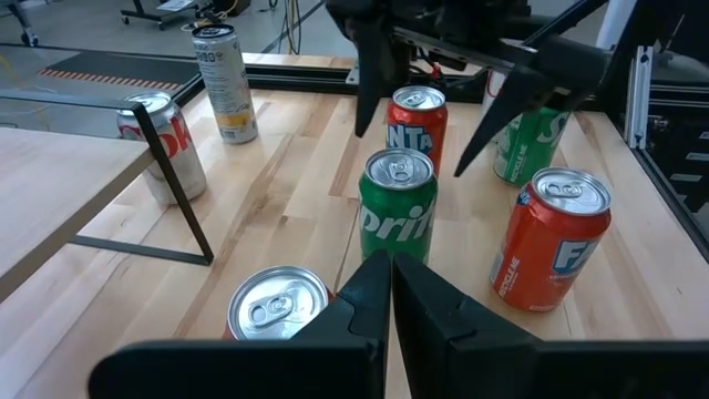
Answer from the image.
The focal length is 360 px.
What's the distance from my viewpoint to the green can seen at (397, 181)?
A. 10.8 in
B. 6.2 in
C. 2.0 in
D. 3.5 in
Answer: A
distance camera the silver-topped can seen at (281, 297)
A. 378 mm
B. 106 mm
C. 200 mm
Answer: C
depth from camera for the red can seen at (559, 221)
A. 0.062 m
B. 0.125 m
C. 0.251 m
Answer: C
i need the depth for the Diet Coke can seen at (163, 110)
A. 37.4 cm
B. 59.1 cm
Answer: A
